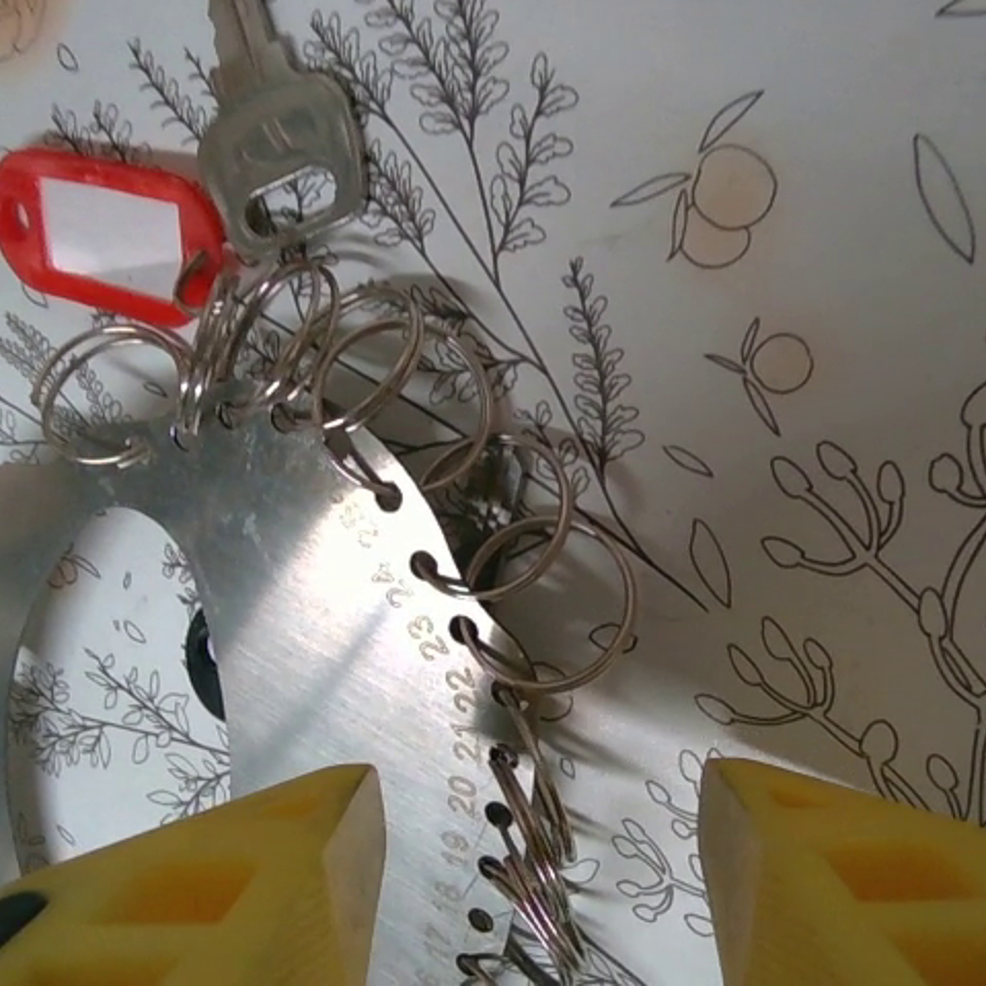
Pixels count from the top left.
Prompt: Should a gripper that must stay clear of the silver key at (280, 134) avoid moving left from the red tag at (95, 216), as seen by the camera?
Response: no

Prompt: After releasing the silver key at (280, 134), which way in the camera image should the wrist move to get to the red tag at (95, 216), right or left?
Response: left

